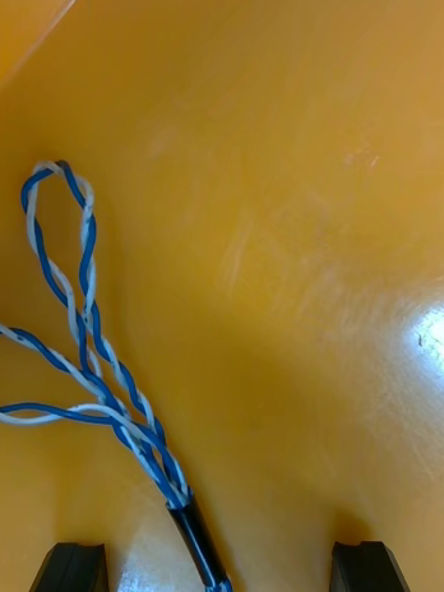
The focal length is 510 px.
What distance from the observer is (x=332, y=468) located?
97 mm

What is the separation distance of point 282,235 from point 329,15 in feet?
0.114

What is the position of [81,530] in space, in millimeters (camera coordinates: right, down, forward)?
(-28, 47, 99)

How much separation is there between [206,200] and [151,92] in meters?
0.019

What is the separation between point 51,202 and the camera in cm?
8.4

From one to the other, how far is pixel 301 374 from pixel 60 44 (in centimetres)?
6.8

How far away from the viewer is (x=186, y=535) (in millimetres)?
95

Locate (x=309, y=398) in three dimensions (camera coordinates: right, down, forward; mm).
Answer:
(16, 19, 93)

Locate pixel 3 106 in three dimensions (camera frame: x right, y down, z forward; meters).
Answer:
(-0.035, -0.030, 0.081)

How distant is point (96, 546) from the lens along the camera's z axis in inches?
3.87

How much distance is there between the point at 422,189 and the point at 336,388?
0.038 m

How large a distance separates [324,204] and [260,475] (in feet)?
0.172

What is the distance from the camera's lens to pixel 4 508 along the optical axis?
98 mm

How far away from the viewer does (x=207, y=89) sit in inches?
3.20

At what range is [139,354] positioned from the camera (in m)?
0.090

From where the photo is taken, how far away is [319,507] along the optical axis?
9.9 centimetres

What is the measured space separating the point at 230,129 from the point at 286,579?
0.089m

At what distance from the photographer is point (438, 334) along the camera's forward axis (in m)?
0.091
